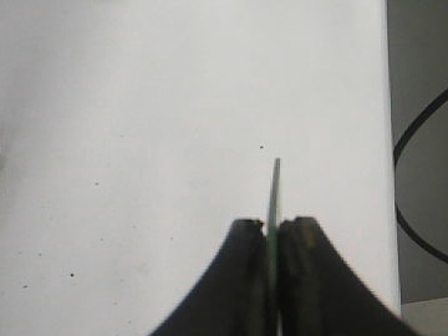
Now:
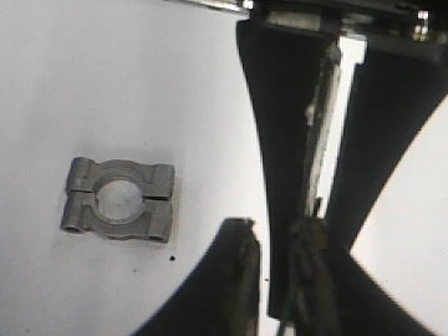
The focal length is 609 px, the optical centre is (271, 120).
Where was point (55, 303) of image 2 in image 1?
out of view
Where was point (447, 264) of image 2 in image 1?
hidden
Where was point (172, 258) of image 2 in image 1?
out of view
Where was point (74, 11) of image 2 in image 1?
out of view
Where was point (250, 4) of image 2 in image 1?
moved
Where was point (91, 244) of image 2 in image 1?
out of view
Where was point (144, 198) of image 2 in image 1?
out of view
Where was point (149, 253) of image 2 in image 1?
out of view
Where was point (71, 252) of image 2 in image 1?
out of view
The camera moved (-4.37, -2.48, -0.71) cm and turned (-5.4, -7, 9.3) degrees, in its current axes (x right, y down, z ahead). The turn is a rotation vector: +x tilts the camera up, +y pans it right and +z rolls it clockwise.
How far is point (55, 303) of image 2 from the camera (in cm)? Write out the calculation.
Same point in image 1: out of view, so can't triangulate
Depth by eye ≈ 29.3 cm
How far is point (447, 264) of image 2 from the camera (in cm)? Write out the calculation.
Same point in image 1: hidden, so can't triangulate
Depth by eye ≈ 31.9 cm
